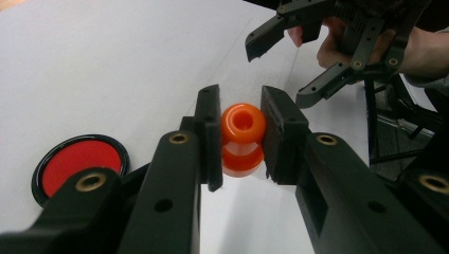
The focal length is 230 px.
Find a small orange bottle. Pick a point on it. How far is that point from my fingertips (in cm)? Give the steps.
Where the fingertips would meet: pixel (234, 117), depth: about 10.8 cm
Small orange bottle: pixel (244, 124), depth: about 10.3 cm
Ahead = object depth - fingertip depth = 10.3 - 10.8 = -0.5 cm
Right of the fingertips: about 0.4 cm
Down from the fingertips: about 0.3 cm
Straight-line distance = sqrt(ahead^2 + right^2 + down^2) = sqrt((-0.5)^2 + 0.4^2 + 0.3^2) = 0.7 cm
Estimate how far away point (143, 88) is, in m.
0.260
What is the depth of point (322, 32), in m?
0.406
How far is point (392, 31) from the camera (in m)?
0.176
